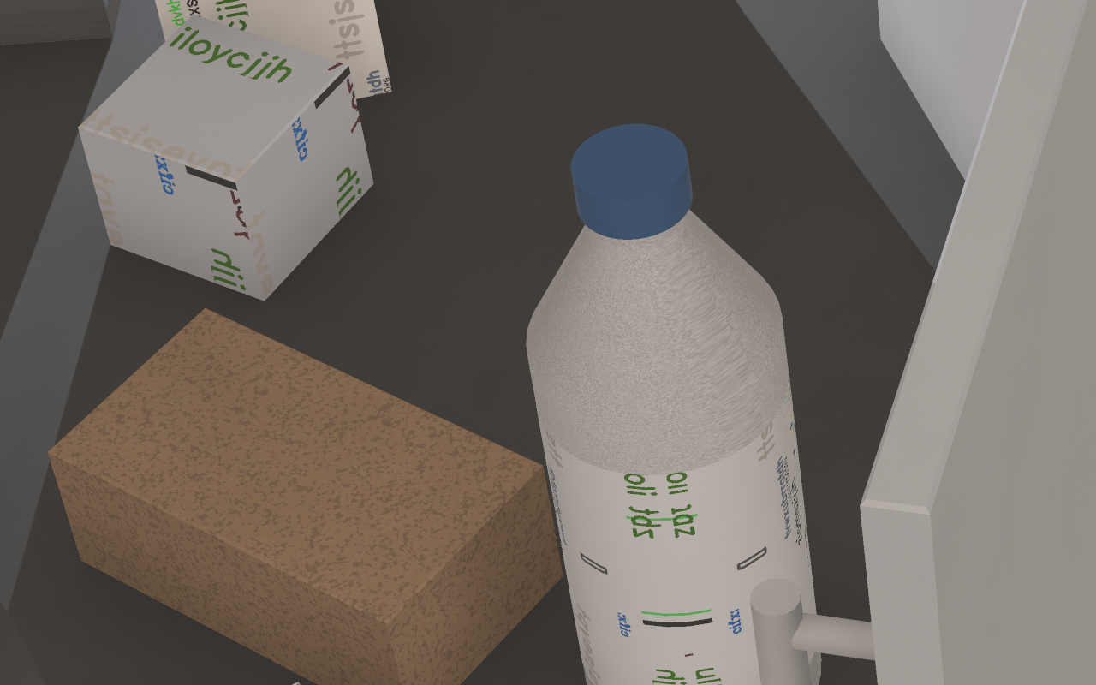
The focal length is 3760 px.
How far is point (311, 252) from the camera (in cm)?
124.7
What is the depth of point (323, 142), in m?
1.232
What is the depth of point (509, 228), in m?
1.243
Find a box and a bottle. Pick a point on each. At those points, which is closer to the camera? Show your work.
Box: pixel (235, 151), depth ≈ 120.6 cm
Bottle: pixel (664, 426), depth ≈ 97.6 cm
Comparison: 97.6 < 120.6
Closer to the camera: bottle
